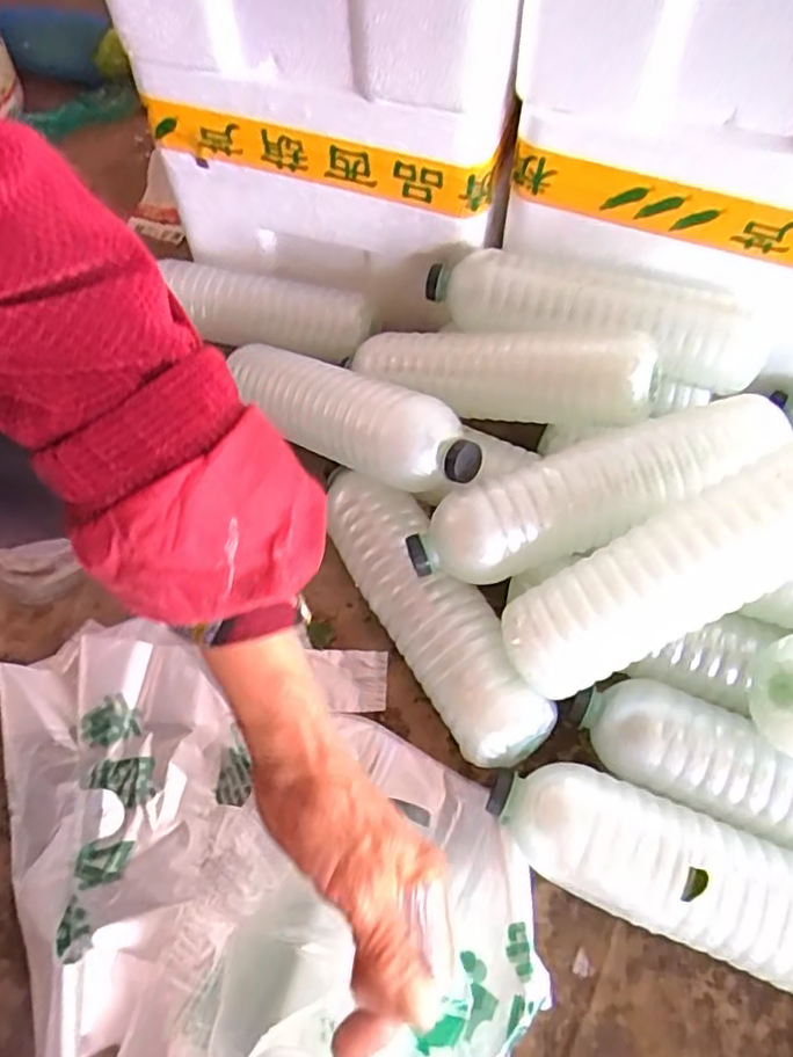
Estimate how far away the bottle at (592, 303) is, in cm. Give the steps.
Opposite edges: (431, 272), (767, 356)
Physical span ≈ 28.4 cm
Span in pixels = √((767 - 431)² + (356 - 272)²) = 346 px
Focal length ≈ 690 px
Depth = focal length × physical span / span in pixels = 690 × 28.4 / 346 = 56.6 cm
